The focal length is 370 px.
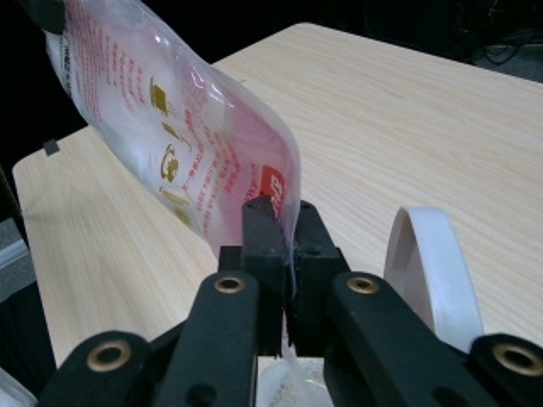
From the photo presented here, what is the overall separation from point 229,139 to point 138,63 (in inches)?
2.32

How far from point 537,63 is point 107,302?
6.131 feet

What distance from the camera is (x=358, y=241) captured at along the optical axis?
13.48 inches

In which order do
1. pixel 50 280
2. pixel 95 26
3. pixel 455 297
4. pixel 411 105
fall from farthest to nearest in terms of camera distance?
pixel 411 105
pixel 50 280
pixel 95 26
pixel 455 297

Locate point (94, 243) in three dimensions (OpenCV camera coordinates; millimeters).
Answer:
(-198, 45, 398)

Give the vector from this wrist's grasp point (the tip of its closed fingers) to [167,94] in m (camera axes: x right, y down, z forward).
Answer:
(-0.041, -0.049, 0.027)

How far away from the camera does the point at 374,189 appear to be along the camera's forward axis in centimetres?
38.4

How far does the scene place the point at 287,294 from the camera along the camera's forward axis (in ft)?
0.273

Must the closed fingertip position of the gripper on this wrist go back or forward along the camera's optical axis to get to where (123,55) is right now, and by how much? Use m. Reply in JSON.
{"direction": "forward", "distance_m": 0.039}

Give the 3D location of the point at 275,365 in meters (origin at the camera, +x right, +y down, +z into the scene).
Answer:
(0.003, 0.116, 0.265)

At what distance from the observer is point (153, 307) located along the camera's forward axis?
1.073 ft

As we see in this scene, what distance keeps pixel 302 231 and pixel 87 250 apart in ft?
1.219

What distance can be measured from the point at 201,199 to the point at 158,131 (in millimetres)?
35

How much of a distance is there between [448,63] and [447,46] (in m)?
1.176

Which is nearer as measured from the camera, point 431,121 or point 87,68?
point 87,68

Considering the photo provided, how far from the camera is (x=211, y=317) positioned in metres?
0.061

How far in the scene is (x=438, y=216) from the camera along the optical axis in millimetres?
126

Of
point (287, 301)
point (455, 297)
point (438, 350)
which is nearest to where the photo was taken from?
point (438, 350)

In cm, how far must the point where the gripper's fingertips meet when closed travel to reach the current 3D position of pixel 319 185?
29.4

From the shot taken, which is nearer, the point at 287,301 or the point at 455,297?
the point at 287,301

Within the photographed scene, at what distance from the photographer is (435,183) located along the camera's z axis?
0.375m

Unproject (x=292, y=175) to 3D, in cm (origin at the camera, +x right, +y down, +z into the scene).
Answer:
(0.5, -0.7, 9.5)

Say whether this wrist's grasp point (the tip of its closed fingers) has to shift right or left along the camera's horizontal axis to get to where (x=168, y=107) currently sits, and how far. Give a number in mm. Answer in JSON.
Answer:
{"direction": "left", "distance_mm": 41}

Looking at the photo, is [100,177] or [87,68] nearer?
[87,68]

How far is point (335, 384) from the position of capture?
77 millimetres

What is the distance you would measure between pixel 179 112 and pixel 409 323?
111mm

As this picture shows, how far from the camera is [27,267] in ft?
3.977
